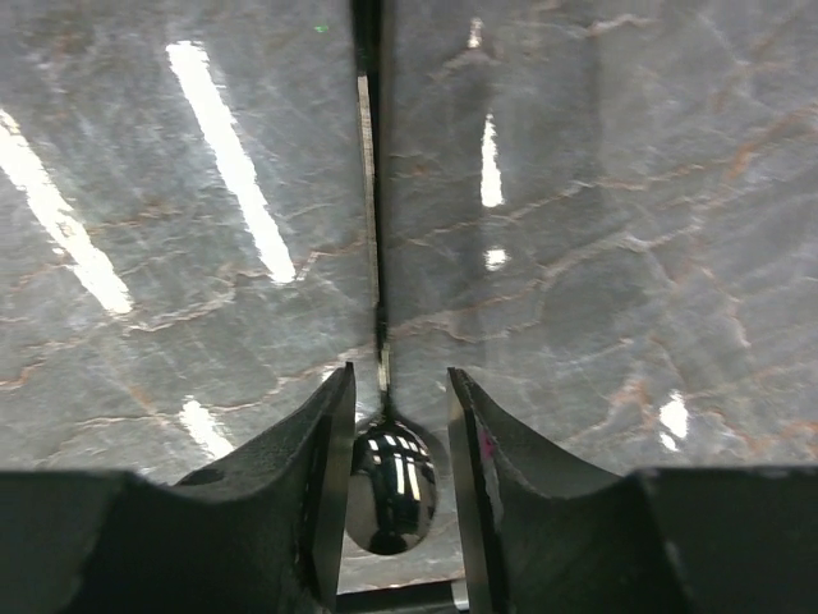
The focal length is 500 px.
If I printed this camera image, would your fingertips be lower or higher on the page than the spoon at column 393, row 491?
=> higher
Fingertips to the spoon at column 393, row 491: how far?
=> 48 mm
